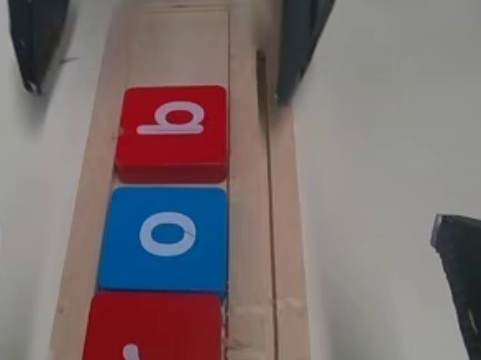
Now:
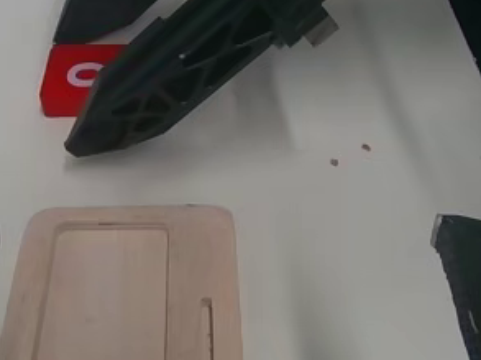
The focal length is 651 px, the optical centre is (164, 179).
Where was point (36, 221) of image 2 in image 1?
[121, 7]
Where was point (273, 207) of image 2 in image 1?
hidden
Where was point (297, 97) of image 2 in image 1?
out of view
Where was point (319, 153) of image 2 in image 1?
out of view
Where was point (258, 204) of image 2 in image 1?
out of view
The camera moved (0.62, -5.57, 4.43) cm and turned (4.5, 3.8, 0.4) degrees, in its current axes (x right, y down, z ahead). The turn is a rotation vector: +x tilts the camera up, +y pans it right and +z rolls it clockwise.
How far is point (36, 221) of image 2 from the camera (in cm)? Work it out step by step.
In image 1: (121, 7)
Lens distortion: small
Without the rotation = (121, 7) rotated by (-4.5, -3.8, -0.4) degrees = (77, 60)
Disparity in y = 60 − 221 = -161 px
Pixels from centre = 60 − 179 = -119 px
Depth = (focal length × move down − pixels from centre × move ahead) ÷ disparity = (651 × (-5.57) − (-119) × 4.43) ÷ (-161) = (-3626.07 − (-527.17)) ÷ (-161) = -3098.9 ÷ (-161) = 19.2 cm
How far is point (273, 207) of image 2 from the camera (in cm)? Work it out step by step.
In image 1: hidden, so can't triangulate
Estimated depth ≈ 19.8 cm
